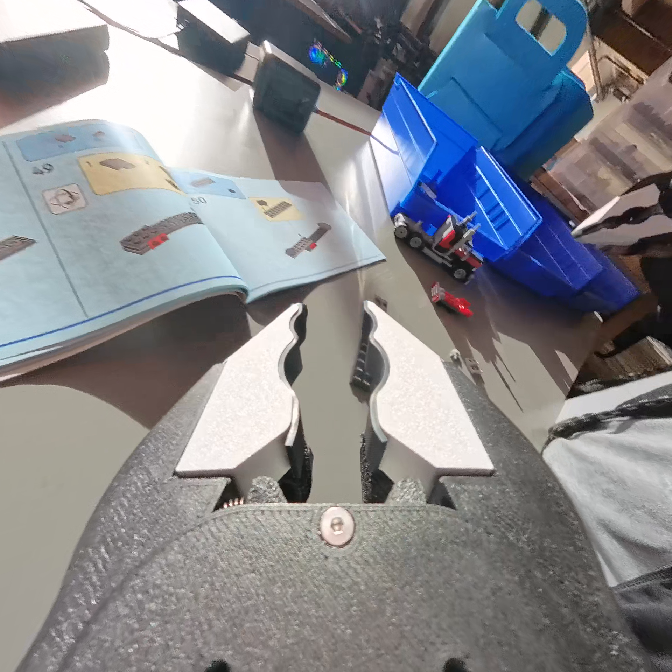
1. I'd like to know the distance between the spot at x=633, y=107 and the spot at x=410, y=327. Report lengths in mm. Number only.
1896
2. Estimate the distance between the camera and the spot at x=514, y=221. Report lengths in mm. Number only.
444
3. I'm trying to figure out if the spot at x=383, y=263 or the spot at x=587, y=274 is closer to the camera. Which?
spot at x=383, y=263
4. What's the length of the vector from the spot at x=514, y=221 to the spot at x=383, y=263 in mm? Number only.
275
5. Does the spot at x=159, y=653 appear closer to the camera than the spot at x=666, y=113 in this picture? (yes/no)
Yes.
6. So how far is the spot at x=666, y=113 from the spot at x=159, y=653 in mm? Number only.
2110
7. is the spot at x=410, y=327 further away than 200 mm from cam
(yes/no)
Yes.
